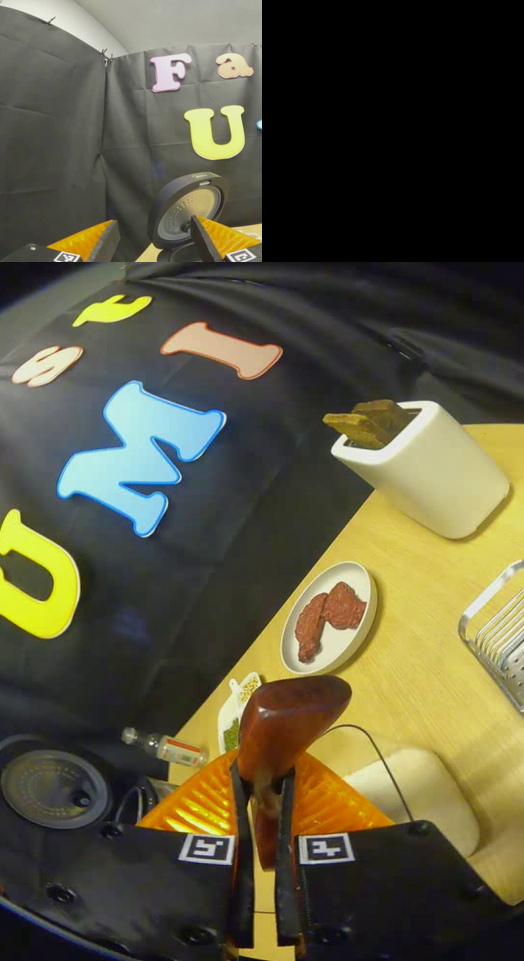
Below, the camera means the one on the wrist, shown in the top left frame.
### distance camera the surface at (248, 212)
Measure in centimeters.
Depth: 60.7 centimeters.

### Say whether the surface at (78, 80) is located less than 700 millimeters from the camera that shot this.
No

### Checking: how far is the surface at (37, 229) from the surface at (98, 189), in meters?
About 0.483 meters, straight-line.

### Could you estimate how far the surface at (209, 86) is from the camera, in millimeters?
Its depth is about 899 millimeters.

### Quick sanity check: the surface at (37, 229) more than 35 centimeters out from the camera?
Yes

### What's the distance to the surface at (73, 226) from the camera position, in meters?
Somewhere near 0.666 meters.

